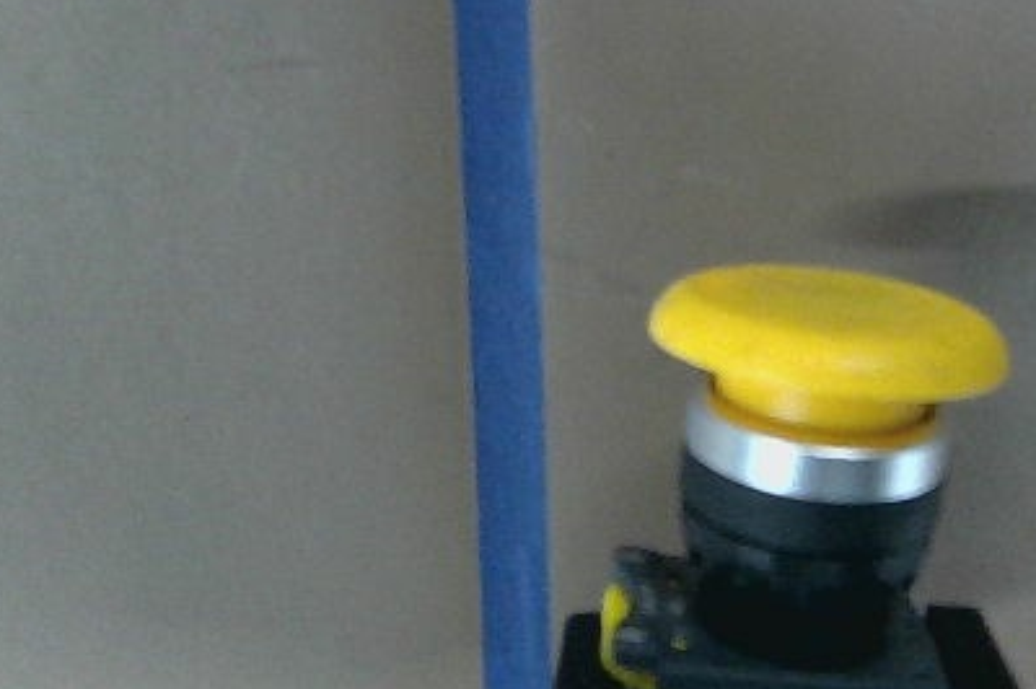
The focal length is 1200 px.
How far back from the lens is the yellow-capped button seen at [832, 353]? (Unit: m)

0.132 metres

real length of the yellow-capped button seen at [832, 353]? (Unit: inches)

1.7 inches

